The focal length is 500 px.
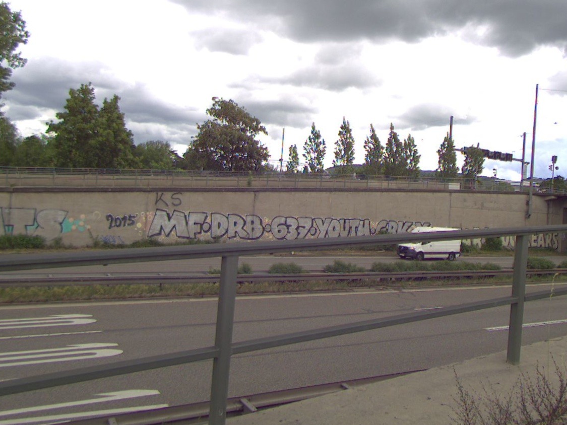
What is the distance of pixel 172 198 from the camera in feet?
113

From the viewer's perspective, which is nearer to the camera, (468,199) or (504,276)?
(504,276)

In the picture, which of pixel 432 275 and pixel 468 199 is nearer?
pixel 432 275

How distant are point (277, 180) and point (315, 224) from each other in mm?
7255

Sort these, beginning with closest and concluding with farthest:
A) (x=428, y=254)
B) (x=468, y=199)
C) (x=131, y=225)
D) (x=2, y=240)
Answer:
(x=2, y=240) < (x=131, y=225) < (x=428, y=254) < (x=468, y=199)

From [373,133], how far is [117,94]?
29.7 m

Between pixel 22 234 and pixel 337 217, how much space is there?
23.5 metres

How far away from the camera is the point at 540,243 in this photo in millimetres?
57023

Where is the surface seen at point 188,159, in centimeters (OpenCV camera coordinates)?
(-921, -490, 4793)

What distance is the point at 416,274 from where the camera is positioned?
2680 centimetres

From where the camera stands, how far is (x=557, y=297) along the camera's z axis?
24.2 metres

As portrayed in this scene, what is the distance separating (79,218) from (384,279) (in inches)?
757

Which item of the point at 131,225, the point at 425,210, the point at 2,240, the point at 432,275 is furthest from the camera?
the point at 425,210

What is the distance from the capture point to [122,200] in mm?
32706

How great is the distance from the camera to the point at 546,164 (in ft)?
188

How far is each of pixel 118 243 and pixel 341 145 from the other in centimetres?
3036

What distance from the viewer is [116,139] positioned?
133 ft

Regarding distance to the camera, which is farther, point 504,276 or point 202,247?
point 202,247

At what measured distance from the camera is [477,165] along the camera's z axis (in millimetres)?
66934

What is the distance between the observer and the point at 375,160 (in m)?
57.9

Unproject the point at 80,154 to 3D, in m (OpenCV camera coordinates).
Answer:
(-16.25, -4.48, 39.86)

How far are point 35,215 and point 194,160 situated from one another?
61.5ft

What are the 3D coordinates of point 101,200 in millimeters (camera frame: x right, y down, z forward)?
(-11680, -775, 32052)
